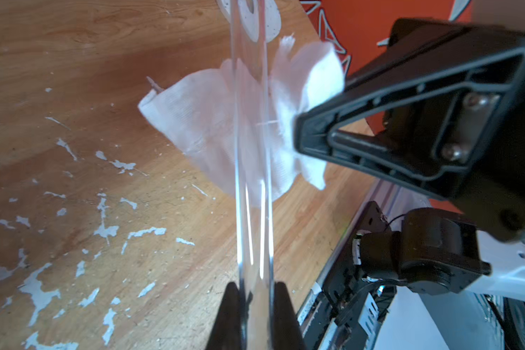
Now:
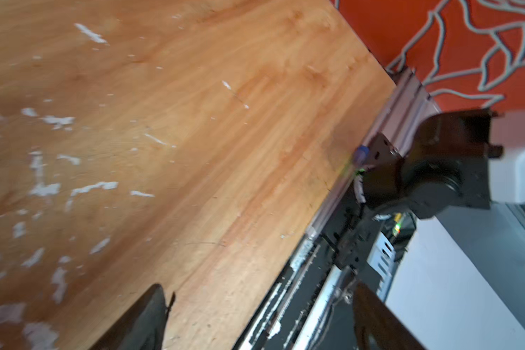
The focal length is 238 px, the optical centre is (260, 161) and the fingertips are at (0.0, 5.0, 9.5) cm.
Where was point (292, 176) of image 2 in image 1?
[305, 234]
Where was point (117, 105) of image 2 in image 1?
[171, 156]
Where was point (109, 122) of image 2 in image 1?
[164, 170]
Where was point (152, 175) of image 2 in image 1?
[195, 224]
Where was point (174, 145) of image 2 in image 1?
[215, 197]
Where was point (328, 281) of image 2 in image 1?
[325, 336]
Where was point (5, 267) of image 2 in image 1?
[64, 305]
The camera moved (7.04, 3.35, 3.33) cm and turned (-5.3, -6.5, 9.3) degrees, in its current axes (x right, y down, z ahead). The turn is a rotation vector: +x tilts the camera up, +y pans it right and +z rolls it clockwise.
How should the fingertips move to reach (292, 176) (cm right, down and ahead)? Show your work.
Same point in image 1: (305, 234)
Lens distortion: small
With the camera's turn undone = (305, 234) rotated by (5.3, 6.5, -9.3) degrees = (342, 202)
Parallax in x = 342 − 292 = 50 px
Pixels from centre = 342 − 260 = 82 px
Depth = (focal length × move right − pixels from centre × move ahead) / parallax = (238 × 7.04 − 82 × 3.33) / 50 = (1675.52 − 273.06) / 50 = 1402.46 / 50 = 28.0 cm
Right of the camera = (x − centre x) × depth / focal length = (292 − 260) × 28.0 / 238 = 3.8 cm
Down from the camera = (y − centre y) × depth / focal length = (176 − 161) × 28.0 / 238 = 1.8 cm
Offset = (right, down, depth) − fingertips = (3.8, 1.8, 28.0) − (0.0, 5.0, 9.5) = (3.8, -3.2, 18.5) cm
Between the fingers? no
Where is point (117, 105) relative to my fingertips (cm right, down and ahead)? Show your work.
Same point in image 1: (171, 156)
Lens distortion: small
With the camera's turn undone = (171, 156) rotated by (5.3, 6.5, -9.3) degrees = (199, 146)
Parallax in x = 199 − 117 = 82 px
Pixels from centre = 199 − 260 = -61 px
Depth = (focal length × move right − pixels from centre × move ahead) / parallax = (238 × 7.04 − (-61) × 3.33) / 82 = (1675.52 − (-203.13)) / 82 = 1878.65 / 82 = 22.9 cm
Right of the camera ≈ -13.9 cm
Down from the camera ≈ -5.0 cm
Offset = (right, down, depth) − fingertips = (-13.9, -5.0, 22.9) − (0.0, 5.0, 9.5) = (-13.9, -10.0, 13.4) cm
Between the fingers? no
